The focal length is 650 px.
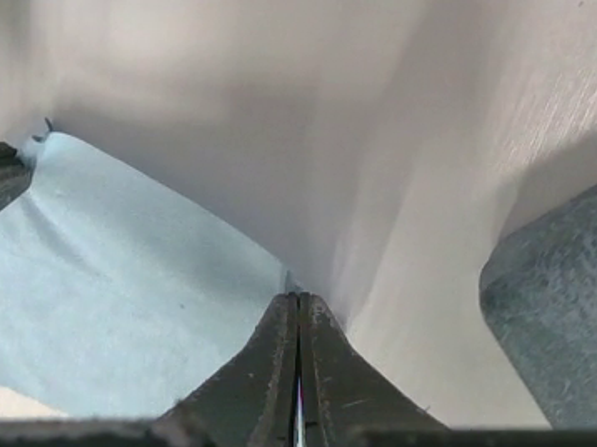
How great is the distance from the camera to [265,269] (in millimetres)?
187

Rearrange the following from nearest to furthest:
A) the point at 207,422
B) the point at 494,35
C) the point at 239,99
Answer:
the point at 207,422 → the point at 494,35 → the point at 239,99

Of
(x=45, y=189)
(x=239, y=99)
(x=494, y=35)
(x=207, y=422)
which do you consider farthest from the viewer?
(x=45, y=189)

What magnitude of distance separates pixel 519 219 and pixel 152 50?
4.16 inches

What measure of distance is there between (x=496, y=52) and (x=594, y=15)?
22 mm

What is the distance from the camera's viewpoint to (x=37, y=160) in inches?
7.48

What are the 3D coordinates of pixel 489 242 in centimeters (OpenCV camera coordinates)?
(4.9, 0.5, 16.5)

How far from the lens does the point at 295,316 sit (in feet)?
0.411

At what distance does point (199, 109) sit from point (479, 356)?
3.98 inches

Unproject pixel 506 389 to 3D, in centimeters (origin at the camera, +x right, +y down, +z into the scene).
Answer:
(5.7, 4.5, 17.6)

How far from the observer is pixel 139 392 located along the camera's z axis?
216mm

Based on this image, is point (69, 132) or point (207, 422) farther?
point (69, 132)

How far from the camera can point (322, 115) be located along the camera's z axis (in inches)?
6.62

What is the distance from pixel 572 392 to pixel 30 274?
16.5cm

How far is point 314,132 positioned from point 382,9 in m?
0.035

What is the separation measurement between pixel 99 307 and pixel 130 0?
0.314ft

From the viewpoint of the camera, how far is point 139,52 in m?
0.178

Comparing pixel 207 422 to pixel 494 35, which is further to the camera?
pixel 494 35

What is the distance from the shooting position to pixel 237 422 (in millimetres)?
77

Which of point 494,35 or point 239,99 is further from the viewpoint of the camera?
point 239,99

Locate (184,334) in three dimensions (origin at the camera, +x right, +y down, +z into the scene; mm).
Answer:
(-36, 35, 205)

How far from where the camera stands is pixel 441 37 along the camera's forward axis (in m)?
0.154

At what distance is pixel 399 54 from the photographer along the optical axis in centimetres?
15.8
